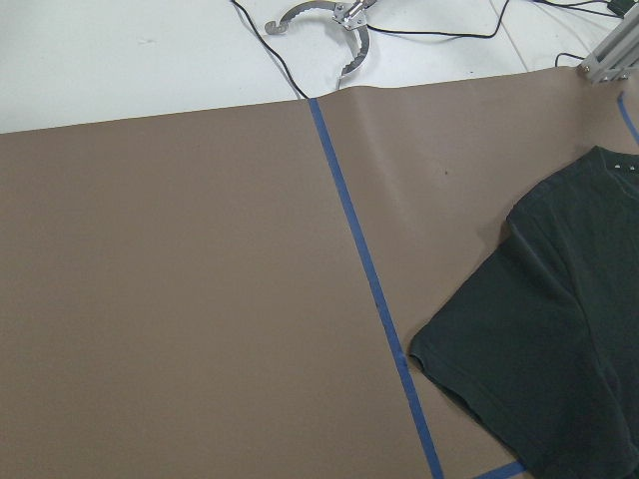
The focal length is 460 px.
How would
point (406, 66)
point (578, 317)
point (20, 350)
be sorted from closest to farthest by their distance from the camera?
point (20, 350) < point (578, 317) < point (406, 66)

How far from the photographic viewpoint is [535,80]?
576mm

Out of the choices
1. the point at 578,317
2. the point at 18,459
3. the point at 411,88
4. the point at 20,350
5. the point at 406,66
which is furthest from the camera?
the point at 406,66

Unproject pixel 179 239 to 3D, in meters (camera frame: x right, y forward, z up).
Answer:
(-0.125, 0.414, 0.003)

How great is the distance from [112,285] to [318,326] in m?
0.18

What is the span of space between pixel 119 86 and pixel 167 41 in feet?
0.31

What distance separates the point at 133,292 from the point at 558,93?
1.772ft

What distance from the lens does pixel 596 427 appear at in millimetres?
420

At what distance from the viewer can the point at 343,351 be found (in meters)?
0.41

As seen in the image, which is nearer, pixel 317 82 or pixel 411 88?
pixel 411 88

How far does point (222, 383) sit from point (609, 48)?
0.58 metres

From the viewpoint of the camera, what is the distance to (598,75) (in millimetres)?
579

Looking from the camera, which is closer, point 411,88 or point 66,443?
point 66,443

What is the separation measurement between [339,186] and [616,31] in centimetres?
38.5

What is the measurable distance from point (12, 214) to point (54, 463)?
0.21 metres

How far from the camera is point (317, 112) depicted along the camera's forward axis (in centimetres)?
49.5

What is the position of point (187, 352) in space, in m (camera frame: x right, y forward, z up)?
(-0.109, 0.380, -0.091)

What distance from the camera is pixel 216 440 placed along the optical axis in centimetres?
36.1

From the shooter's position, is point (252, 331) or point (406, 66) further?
point (406, 66)

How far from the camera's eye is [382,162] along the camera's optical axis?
1.598 feet

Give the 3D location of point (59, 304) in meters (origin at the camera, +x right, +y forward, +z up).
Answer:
(-0.210, 0.375, -0.051)

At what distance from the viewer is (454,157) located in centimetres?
50.9

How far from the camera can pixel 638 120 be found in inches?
23.13
